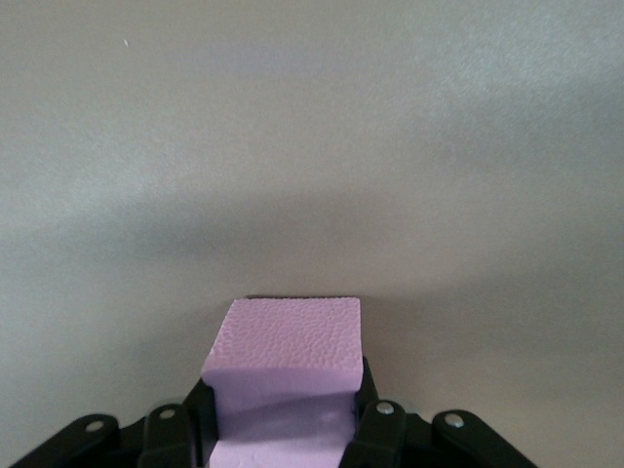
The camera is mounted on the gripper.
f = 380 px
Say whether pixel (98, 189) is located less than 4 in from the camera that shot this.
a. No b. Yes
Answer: a
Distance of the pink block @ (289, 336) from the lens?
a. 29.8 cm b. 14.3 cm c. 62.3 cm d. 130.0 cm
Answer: b
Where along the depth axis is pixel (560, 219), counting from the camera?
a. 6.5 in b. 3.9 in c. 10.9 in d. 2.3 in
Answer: a
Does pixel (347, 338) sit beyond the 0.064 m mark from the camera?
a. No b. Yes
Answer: b
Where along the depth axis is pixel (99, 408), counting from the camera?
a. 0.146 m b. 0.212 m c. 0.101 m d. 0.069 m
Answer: b
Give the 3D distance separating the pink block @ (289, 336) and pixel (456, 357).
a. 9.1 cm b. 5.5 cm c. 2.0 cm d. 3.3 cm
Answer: a
